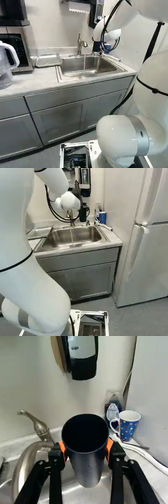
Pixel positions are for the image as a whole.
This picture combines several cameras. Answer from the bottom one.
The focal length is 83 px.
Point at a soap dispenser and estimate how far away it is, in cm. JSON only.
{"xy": [82, 357], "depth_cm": 24.1}
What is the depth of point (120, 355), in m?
0.350
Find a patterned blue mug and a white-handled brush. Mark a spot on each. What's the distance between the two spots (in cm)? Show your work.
Patterned blue mug: pixel (128, 428), depth ≈ 36.1 cm
White-handled brush: pixel (152, 461), depth ≈ 31.8 cm
Difference in the image plane ≈ 14.6 cm
Depth difference = 36.1 - 31.8 = 4.3 cm
Distance = sqrt(difference in the image plane^2 + depth difference^2) = sqrt(14.6^2 + 4.3^2) = 15.2 cm
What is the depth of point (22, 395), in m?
0.327
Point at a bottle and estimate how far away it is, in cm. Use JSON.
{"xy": [113, 410], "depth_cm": 40.4}
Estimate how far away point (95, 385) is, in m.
0.393
